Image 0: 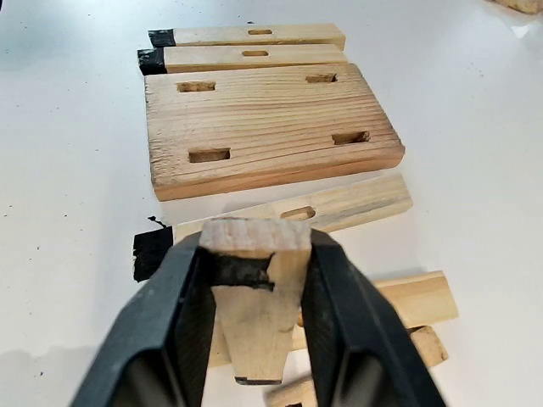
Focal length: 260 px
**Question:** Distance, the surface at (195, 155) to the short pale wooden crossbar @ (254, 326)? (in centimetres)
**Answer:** Approximately 16.7 cm.

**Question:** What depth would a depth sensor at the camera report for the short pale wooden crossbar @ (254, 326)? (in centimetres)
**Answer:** Around 9.5 cm.

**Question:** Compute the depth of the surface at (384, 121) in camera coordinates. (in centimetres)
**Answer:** Roughly 25.7 cm from the viewpoint.

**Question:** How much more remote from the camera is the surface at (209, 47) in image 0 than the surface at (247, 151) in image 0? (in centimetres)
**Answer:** It's 7.2 cm deeper.

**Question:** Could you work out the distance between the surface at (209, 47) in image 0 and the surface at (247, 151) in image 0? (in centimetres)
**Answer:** ~16.3 cm

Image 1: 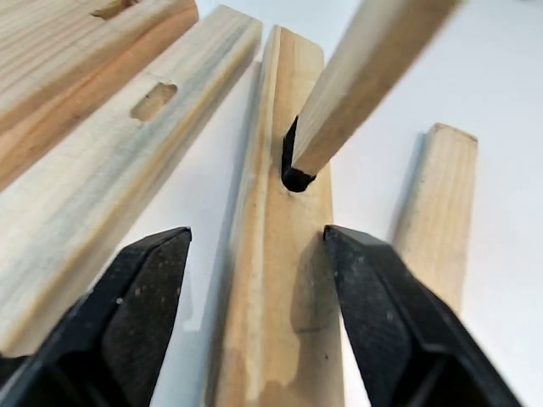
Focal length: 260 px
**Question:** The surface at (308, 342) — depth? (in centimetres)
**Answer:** About 8.4 cm from the camera.

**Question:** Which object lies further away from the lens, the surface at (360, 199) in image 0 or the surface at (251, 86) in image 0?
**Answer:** The farther one is the surface at (251, 86) in image 0.

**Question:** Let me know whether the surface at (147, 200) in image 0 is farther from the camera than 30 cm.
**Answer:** no

